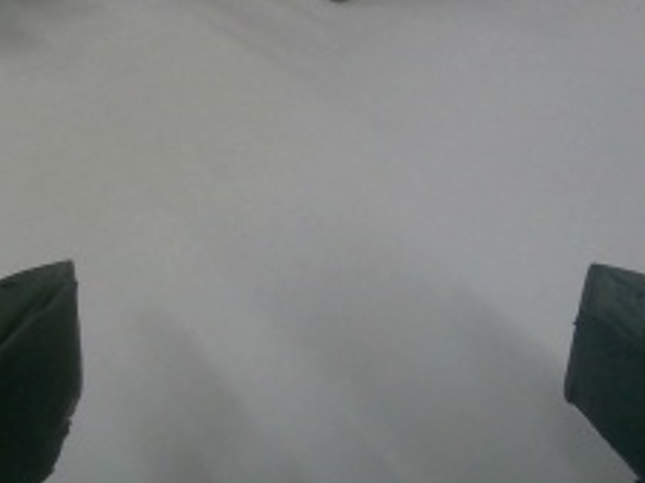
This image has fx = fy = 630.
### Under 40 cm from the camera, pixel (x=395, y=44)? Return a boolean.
true

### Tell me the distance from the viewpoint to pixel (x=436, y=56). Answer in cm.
23

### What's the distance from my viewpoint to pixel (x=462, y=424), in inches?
6

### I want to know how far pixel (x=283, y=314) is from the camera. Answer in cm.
16

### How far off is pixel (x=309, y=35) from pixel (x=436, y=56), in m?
0.05

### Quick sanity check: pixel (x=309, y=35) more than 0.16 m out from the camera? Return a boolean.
true

